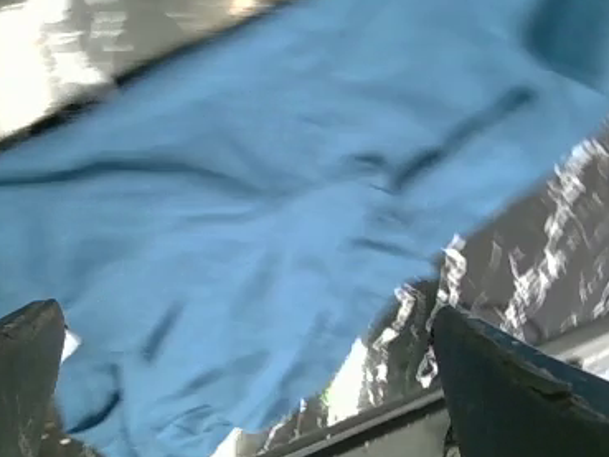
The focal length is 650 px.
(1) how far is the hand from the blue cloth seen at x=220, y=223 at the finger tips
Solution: about 7.4 inches
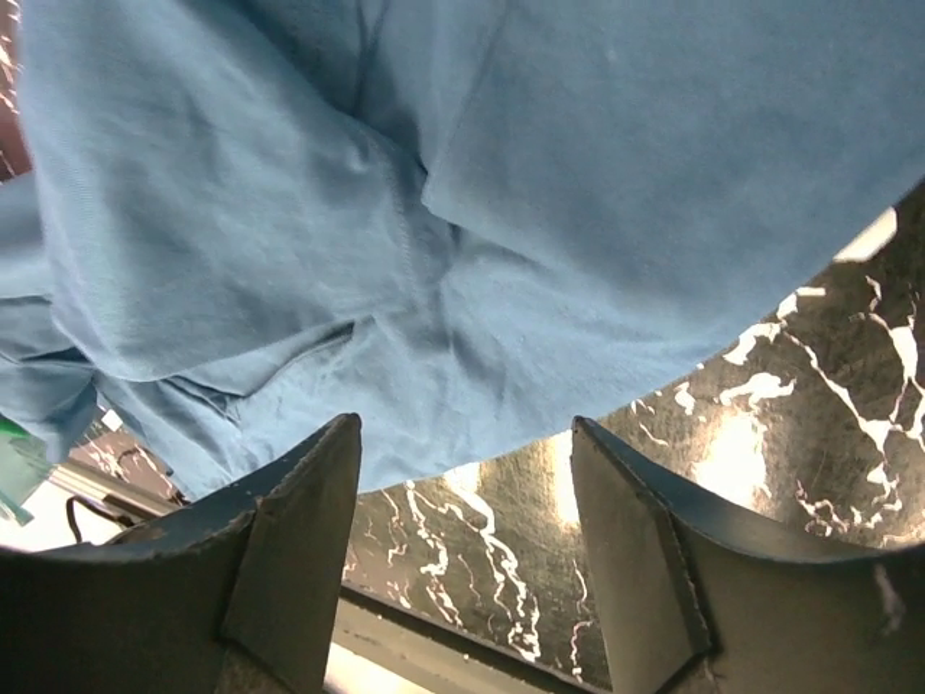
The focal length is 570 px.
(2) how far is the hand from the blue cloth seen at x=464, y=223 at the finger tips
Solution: about 2.5 inches
